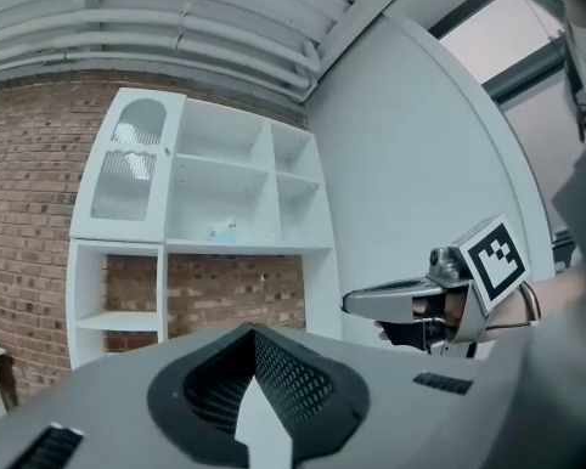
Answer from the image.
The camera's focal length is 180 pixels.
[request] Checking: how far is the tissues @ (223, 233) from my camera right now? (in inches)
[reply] ~24.2 in
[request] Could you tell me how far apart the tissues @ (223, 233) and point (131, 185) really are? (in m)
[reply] ~0.349 m
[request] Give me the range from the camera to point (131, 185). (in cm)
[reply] ~42.4 cm
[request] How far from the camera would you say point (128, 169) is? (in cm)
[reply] ~42.2 cm
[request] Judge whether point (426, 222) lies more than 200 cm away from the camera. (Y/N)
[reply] N
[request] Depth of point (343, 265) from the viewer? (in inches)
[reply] ~47.6 in
